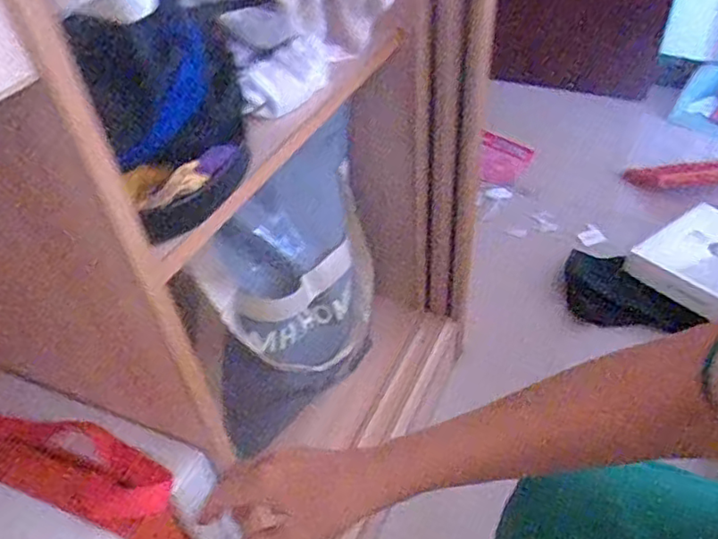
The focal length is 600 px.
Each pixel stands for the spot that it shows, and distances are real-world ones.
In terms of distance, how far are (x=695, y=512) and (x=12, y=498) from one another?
0.603 meters

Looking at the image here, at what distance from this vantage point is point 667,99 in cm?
188.8

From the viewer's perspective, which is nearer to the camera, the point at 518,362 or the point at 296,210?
the point at 296,210

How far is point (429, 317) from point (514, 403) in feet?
2.472

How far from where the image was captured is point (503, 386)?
1.258m

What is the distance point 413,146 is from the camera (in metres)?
0.925

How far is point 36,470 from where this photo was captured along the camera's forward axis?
610 millimetres

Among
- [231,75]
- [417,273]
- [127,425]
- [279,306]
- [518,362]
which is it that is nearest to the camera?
[231,75]

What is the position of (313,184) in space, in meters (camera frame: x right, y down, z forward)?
(-0.059, -0.113, 0.808)

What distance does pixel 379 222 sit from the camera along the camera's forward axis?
1040 mm

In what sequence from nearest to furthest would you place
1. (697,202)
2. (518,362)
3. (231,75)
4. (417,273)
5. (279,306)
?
1. (231,75)
2. (279,306)
3. (417,273)
4. (518,362)
5. (697,202)

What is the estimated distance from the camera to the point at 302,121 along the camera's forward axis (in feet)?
2.185

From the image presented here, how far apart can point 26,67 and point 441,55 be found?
1.929 feet

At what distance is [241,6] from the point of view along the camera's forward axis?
0.686 meters

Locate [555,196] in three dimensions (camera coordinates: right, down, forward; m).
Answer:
(0.537, -0.199, 1.590)

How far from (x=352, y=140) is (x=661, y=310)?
0.767 meters

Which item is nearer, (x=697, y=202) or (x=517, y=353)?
(x=517, y=353)

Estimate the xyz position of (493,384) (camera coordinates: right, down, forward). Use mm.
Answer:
(286, 244, 1241)

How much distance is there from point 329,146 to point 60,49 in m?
0.501

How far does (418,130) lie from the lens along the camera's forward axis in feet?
2.967

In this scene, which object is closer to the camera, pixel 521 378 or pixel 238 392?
pixel 238 392

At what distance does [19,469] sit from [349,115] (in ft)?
1.946

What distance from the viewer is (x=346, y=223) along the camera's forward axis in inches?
33.16
